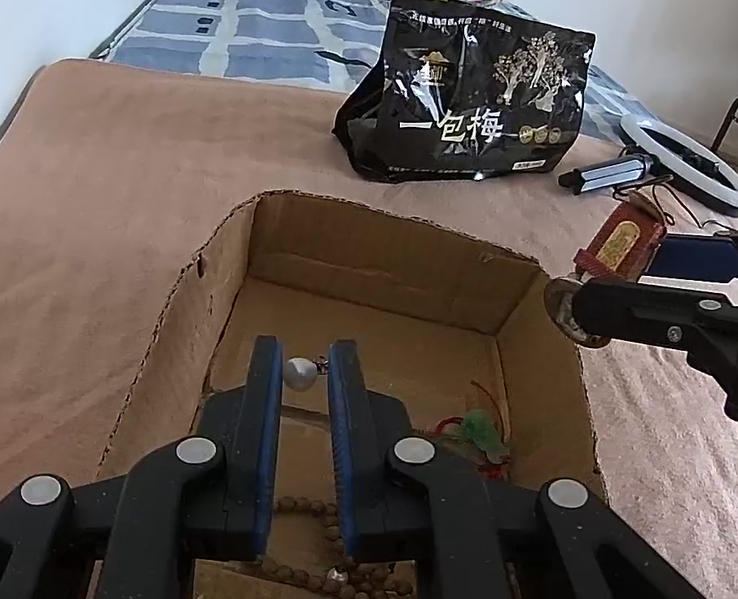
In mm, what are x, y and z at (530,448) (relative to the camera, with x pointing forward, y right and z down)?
(231, 80, 74)

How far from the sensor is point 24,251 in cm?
25.0

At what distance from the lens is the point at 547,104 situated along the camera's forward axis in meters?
0.427

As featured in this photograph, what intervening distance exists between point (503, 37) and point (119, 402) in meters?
0.381

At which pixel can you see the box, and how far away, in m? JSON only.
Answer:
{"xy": [381, 242], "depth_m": 0.266}

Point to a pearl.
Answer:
[301,373]

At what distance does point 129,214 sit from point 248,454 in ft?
0.883

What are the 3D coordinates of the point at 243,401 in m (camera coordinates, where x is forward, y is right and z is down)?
(0.091, -0.023, 0.020)

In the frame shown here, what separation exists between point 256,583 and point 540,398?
0.509ft

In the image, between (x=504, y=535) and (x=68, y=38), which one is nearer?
(x=504, y=535)

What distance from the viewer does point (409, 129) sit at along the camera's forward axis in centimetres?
37.4

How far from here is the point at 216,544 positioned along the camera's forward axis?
0.065 metres

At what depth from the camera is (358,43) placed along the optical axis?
0.669 meters

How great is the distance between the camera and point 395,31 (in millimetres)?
323

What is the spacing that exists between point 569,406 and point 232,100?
0.383 m

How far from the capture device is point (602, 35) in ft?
5.167

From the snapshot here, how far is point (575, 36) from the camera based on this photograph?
1.279ft

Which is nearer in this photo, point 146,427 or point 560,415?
point 146,427

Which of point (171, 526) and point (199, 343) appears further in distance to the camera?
point (199, 343)
